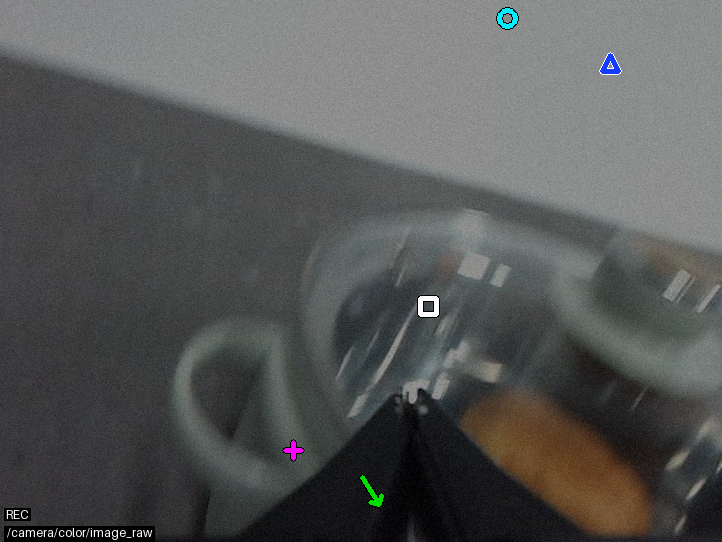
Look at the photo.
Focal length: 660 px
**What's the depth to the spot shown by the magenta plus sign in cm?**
about 20.7 cm

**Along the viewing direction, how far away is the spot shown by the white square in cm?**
about 32.7 cm

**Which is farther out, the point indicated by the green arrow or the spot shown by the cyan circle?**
the spot shown by the cyan circle

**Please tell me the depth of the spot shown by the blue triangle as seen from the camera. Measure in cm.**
about 84.0 cm

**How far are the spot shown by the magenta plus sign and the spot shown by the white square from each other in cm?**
about 13.7 cm

